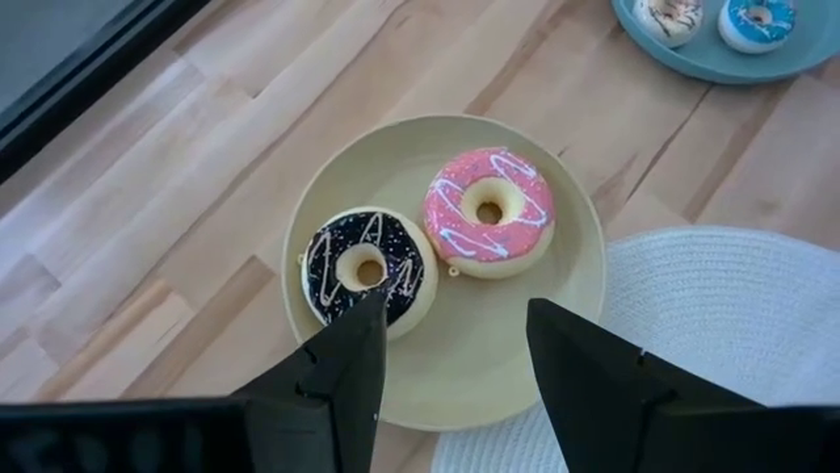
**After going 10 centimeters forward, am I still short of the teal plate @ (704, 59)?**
yes

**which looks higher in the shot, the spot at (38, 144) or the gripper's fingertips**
the spot at (38, 144)

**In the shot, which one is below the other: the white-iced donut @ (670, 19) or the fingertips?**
the fingertips

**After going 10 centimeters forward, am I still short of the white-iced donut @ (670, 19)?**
yes

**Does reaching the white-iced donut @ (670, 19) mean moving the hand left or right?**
right

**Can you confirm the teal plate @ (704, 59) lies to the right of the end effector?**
yes

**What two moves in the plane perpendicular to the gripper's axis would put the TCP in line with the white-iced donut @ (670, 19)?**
right by 16.7 centimeters and up by 10.2 centimeters

